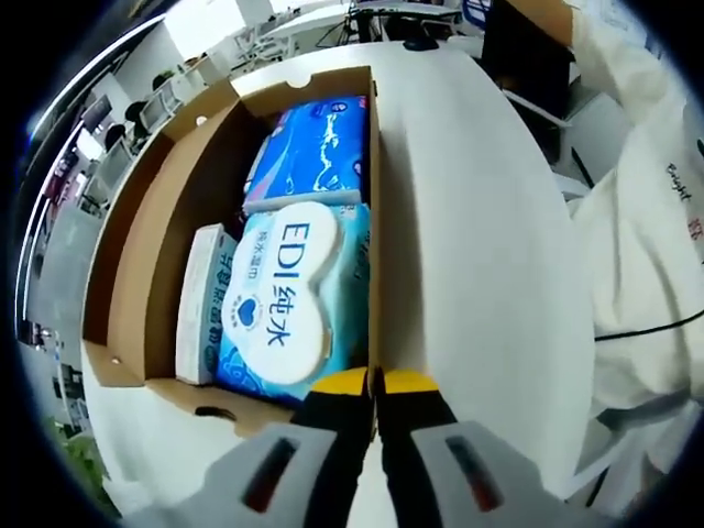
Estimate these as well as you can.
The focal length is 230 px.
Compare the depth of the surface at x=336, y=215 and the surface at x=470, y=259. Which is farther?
The surface at x=470, y=259
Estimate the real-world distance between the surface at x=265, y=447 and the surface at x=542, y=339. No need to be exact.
20 cm
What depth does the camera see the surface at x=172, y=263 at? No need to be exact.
13 cm
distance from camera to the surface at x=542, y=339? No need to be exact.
15 cm
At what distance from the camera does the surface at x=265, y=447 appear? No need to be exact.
5 cm
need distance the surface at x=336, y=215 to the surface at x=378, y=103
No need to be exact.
23 cm
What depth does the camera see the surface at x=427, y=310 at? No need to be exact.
17 cm
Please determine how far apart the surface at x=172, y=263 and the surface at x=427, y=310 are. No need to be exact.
20 cm
